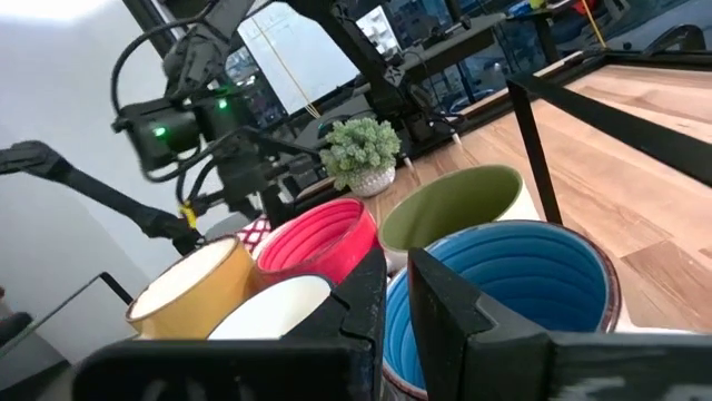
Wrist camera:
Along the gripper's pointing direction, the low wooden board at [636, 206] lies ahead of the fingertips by 21.5 cm.
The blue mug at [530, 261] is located 7.2 cm from the end effector's fingertips.
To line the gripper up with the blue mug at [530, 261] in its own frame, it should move 5.9 cm right and 2.0 cm down.
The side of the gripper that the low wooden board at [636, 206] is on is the right.
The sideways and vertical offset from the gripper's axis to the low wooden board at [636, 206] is 24.4 cm right and 6.6 cm down.
